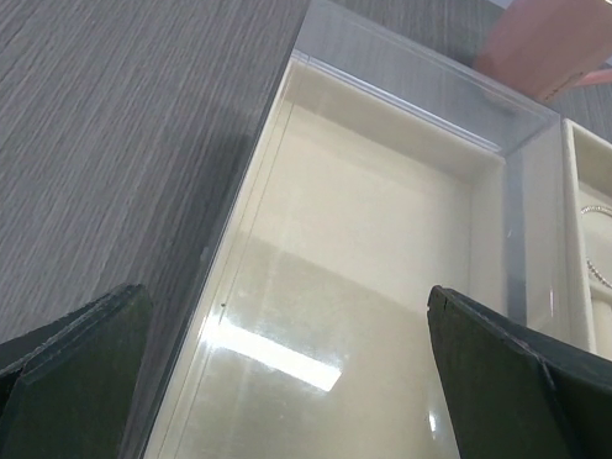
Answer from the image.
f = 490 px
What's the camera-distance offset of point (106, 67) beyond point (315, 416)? 3.4 inches
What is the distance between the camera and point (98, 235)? 9.2 inches
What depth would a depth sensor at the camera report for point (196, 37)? 12.6 inches
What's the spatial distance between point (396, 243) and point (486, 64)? 8.9 inches
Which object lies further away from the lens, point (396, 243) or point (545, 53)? Point (545, 53)
